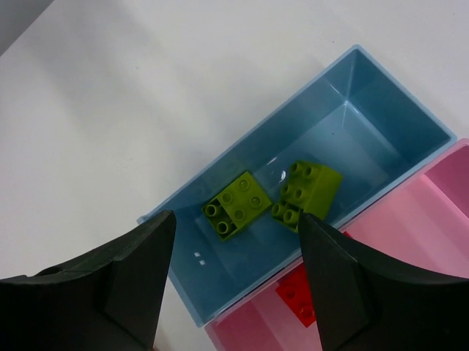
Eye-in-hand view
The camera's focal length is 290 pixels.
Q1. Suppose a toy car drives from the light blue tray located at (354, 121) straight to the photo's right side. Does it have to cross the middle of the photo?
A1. no

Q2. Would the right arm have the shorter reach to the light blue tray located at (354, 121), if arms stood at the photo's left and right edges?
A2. yes

